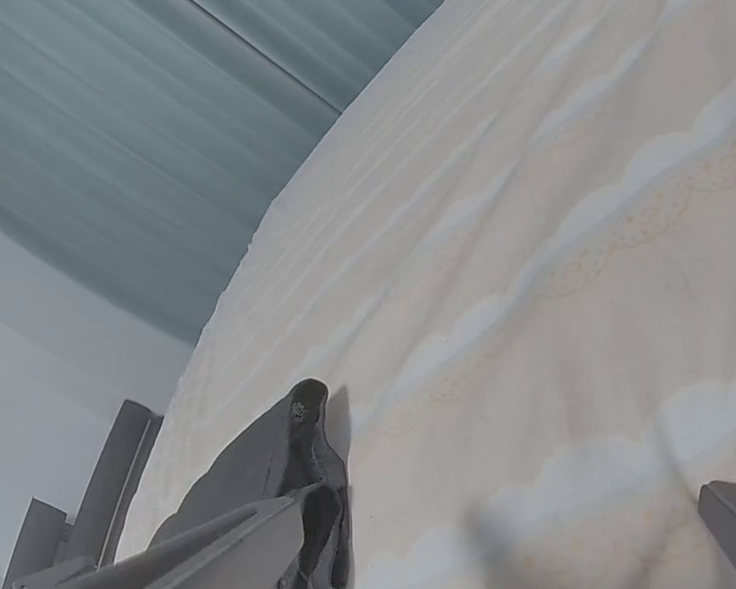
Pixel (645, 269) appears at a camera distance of 10 centimetres.
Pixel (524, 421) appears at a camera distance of 11 centimetres.
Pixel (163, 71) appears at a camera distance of 156 centimetres.
